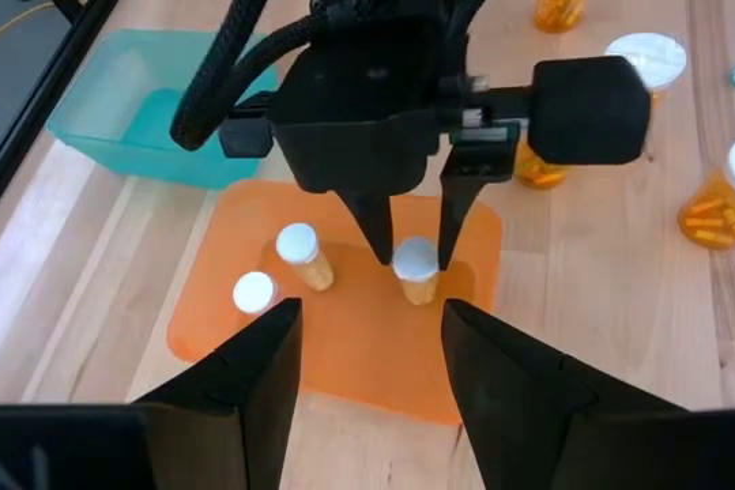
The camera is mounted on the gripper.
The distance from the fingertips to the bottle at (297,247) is 173mm.
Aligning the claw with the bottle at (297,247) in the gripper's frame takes 32mm to the left and 38mm down.
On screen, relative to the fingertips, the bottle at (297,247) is higher.
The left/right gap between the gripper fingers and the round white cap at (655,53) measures 196mm to the right.
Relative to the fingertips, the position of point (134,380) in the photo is lower.
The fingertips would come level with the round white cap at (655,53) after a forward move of 208mm.
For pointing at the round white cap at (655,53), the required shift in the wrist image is up.
